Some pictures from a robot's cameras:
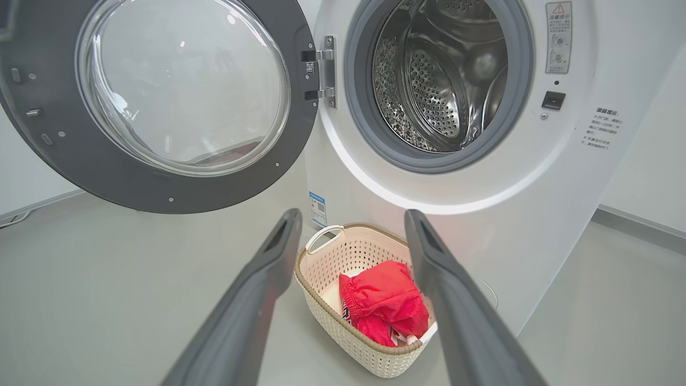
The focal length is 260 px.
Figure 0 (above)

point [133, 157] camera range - 388 millimeters
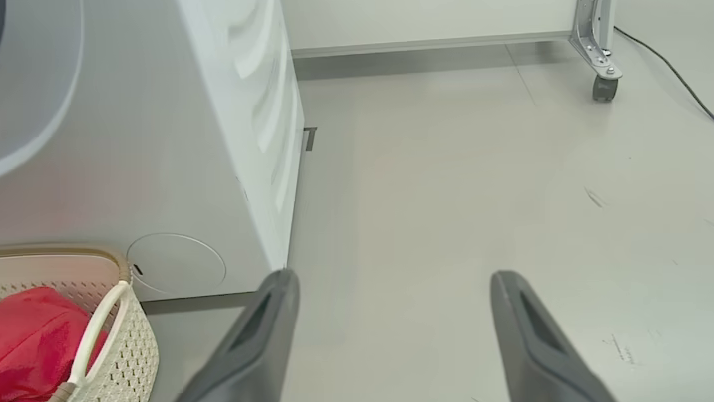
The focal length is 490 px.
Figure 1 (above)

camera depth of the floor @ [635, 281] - 604 millimeters
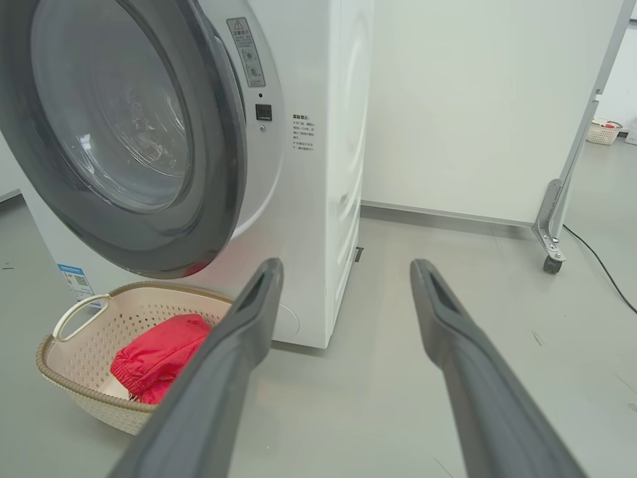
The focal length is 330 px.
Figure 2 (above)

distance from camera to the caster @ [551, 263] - 911 millimeters
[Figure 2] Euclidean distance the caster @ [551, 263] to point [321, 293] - 765 millimeters
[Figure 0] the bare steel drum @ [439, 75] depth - 691 millimeters
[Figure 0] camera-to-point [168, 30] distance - 354 millimeters
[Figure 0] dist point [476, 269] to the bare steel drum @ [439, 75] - 513 millimeters
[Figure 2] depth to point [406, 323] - 748 millimeters
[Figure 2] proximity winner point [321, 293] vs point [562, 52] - Point [321, 293]
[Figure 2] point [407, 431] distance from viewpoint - 522 millimeters
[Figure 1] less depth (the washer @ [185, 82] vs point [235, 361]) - Point [235, 361]
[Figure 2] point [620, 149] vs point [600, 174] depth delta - 572 millimeters
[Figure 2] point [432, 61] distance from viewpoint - 926 millimeters
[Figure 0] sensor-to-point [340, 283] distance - 610 millimeters
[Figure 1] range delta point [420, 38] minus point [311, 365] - 525 millimeters
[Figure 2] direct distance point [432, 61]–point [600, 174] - 1586 millimeters
